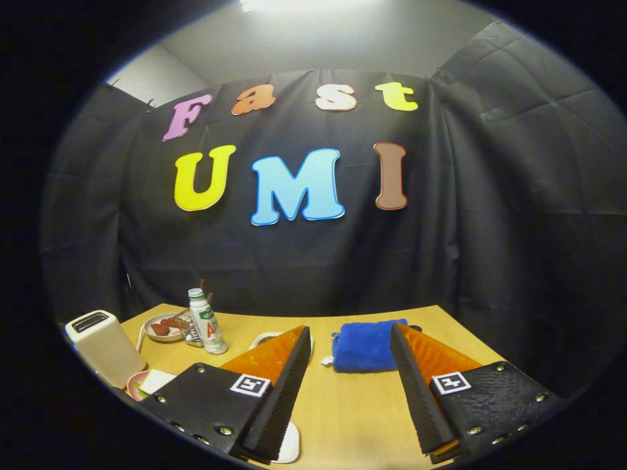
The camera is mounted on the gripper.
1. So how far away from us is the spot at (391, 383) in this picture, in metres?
The camera is 0.303 metres from the spot at (391, 383).
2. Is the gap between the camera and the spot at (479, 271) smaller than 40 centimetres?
no
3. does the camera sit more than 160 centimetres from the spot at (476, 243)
no
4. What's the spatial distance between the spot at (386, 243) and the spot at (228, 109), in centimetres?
~106.9 centimetres
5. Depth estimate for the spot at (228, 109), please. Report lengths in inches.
33.4 inches or so.
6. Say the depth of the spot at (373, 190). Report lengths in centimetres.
That's 77.9 centimetres.
